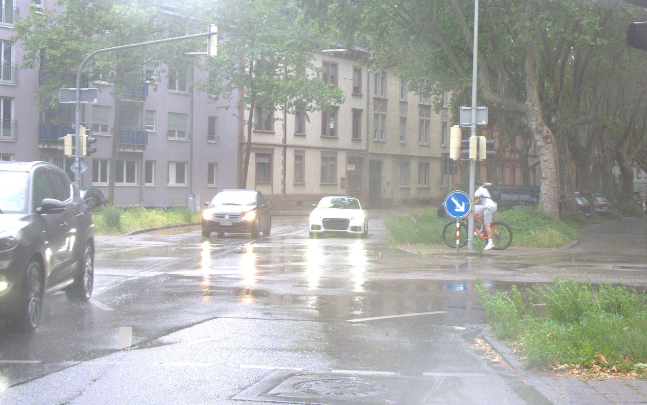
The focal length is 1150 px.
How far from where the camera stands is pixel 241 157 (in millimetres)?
72427

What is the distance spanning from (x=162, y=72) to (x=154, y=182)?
8570 mm

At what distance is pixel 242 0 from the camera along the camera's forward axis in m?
63.9

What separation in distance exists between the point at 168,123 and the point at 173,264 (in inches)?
1852

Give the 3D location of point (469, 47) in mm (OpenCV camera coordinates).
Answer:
(5501, -5557, 42973)

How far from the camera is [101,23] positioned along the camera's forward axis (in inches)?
2085

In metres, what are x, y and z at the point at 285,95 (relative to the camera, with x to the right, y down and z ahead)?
(-1.96, -5.54, 62.35)

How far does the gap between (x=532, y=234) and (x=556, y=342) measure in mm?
23173

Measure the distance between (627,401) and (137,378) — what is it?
355cm

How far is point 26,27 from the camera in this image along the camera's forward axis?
5161 centimetres

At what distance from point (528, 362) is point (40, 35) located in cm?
4503

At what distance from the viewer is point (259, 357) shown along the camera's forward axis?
9.76m

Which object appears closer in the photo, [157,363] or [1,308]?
[157,363]

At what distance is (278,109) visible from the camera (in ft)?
207

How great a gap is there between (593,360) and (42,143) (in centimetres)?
5131

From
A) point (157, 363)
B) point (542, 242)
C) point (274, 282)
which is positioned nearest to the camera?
point (157, 363)

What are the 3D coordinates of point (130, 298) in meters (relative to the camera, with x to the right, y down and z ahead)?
(-2.35, 1.22, 14.21)

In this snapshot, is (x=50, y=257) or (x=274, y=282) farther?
(x=274, y=282)

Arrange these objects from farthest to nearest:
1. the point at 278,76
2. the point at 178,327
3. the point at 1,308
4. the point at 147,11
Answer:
the point at 278,76 → the point at 147,11 → the point at 178,327 → the point at 1,308

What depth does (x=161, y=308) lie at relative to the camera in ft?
42.6

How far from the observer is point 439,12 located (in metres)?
46.3

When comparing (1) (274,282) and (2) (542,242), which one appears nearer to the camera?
(1) (274,282)

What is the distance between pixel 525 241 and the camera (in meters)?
32.0
